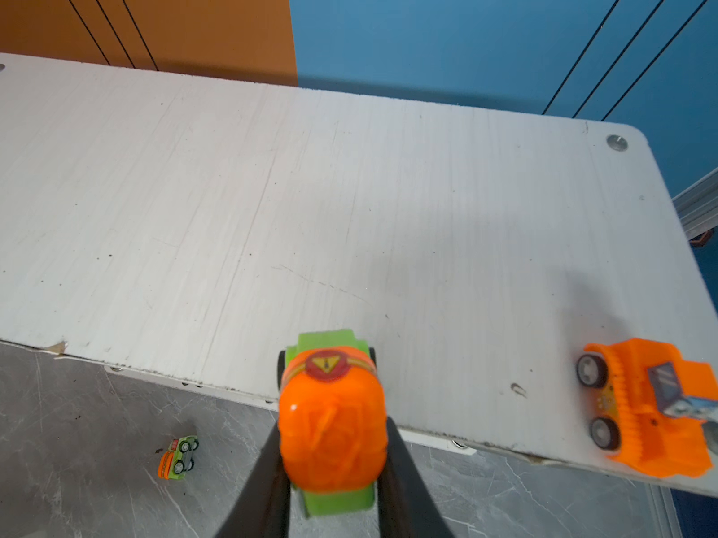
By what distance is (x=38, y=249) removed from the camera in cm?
15.2

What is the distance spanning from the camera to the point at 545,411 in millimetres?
137

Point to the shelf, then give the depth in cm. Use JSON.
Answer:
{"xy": [240, 186], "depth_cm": 17.8}

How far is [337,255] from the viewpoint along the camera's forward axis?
0.162m

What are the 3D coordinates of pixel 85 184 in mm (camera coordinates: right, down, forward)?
(-169, -49, 172)

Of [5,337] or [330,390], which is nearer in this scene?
[330,390]

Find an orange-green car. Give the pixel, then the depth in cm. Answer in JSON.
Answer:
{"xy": [331, 409], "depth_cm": 6.8}

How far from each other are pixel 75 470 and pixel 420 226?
557 millimetres

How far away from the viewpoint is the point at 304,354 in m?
0.079

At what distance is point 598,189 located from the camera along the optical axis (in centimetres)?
19.2

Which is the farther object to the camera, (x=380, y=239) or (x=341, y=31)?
(x=341, y=31)

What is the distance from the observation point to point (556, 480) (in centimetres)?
44.0

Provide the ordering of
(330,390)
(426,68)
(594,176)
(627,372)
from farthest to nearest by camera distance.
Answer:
(426,68)
(594,176)
(627,372)
(330,390)

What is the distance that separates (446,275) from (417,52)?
305mm

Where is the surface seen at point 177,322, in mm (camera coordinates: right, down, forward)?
(-89, 24, 141)

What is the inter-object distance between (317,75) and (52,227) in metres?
0.334

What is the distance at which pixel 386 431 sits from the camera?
73 mm

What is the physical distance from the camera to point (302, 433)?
0.224ft
